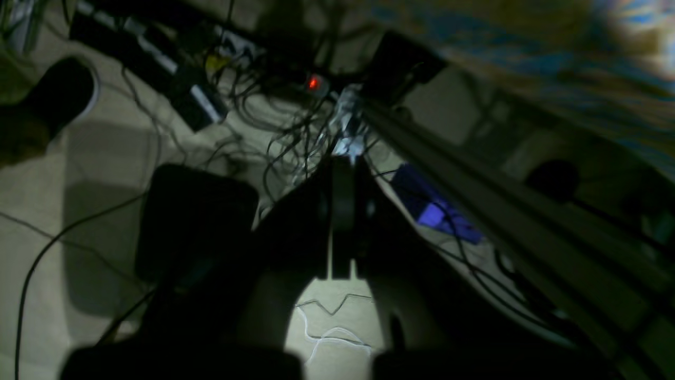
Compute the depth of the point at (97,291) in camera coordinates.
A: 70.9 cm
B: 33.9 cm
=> A: 70.9 cm
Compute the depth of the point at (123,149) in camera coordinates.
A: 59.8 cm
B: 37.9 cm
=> A: 59.8 cm
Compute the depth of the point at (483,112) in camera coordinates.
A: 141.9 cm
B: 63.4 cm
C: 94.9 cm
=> B: 63.4 cm
